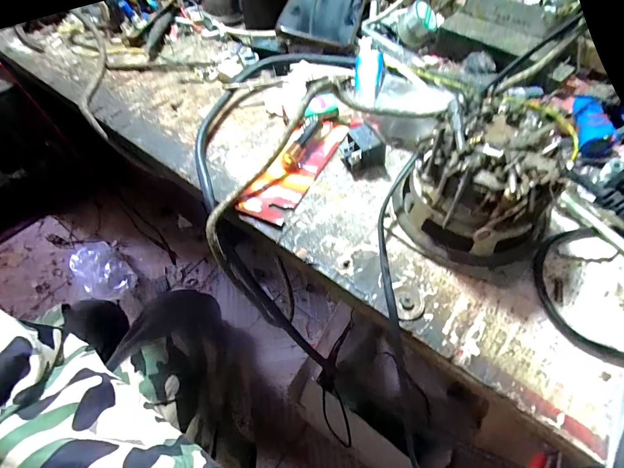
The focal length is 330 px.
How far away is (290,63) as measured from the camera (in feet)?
1.067

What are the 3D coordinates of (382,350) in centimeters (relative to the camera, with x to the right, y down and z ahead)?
(15.2, 25.0, 71.8)

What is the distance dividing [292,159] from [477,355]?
18.5 centimetres

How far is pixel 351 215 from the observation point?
0.804ft

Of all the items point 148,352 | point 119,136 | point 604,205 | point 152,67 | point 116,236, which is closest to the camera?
point 604,205

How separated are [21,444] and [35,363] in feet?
0.190

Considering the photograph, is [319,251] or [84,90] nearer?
[319,251]

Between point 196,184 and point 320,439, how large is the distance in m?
0.930

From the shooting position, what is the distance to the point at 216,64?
13.47 inches

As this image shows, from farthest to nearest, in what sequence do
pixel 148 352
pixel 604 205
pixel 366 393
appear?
pixel 366 393, pixel 148 352, pixel 604 205

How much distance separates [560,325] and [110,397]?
0.336 meters

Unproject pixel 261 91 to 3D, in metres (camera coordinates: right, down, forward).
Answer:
(-0.049, -0.138, 0.325)

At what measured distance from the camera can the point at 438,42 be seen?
347 millimetres

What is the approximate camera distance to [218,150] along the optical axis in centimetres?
28.4

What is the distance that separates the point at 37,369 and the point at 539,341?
1.158ft

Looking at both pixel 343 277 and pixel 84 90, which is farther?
pixel 84 90

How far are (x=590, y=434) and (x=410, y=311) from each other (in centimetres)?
9.9

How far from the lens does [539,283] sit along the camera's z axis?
0.207 m

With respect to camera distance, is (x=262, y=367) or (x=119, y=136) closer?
(x=119, y=136)

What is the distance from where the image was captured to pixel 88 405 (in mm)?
264

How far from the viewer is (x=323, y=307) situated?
3.447 ft

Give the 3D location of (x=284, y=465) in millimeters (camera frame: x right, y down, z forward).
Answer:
(-72, 601, 867)

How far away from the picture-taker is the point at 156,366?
18.51 inches
